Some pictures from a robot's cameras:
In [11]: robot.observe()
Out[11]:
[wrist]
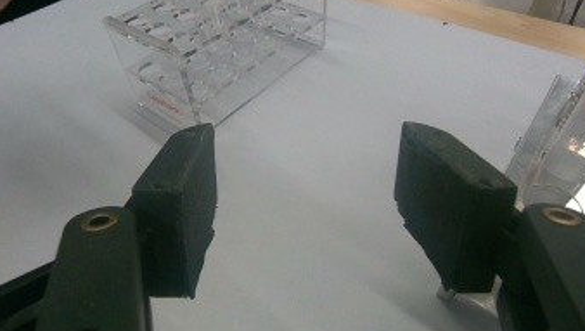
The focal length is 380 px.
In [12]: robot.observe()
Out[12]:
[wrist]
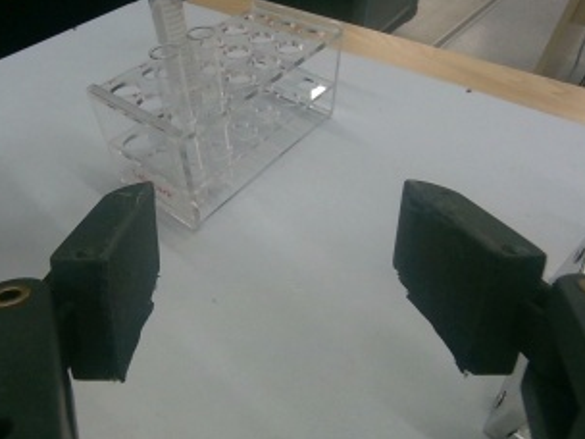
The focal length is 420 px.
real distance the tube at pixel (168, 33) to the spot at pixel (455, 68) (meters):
0.330
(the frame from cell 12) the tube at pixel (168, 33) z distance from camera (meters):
0.203
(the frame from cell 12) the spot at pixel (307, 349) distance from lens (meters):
0.209
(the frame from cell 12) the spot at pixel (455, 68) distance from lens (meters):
0.437
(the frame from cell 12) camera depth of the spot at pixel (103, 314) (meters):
0.069
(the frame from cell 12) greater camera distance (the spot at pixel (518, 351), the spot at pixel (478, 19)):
spot at pixel (478, 19)
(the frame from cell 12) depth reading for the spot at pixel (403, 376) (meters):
0.202
